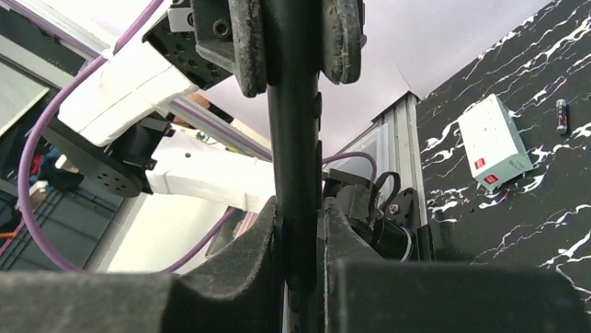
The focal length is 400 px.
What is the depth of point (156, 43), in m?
0.289
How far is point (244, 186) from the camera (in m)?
0.438
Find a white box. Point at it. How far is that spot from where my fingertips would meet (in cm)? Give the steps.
Where the fingertips would meet: pixel (304, 205), depth: about 14.9 cm
White box: pixel (498, 160), depth: about 43.4 cm
Ahead = object depth - fingertip depth = 43.4 - 14.9 = 28.5 cm
Right of the fingertips: about 19.7 cm
Down from the fingertips: about -1.5 cm
Distance = sqrt(ahead^2 + right^2 + down^2) = sqrt(28.5^2 + 19.7^2 + (-1.5)^2) = 34.7 cm
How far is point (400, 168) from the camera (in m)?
0.631
